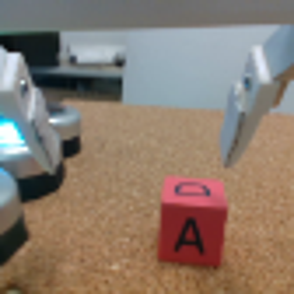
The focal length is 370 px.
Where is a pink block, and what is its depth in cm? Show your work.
Position in the image: (194, 211)
Edge pixels: (189, 259), (196, 179)
Size in pixels = √((196 - 189)² + (259 - 179)²) = 80 px
Actual size ≈ 4.2 cm
Depth = focal length × actual size / size in pixels = 370 × 4.2 / 80 = 19.4 cm
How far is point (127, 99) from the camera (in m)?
1.03
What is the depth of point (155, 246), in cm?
20.5
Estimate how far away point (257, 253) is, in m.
0.21
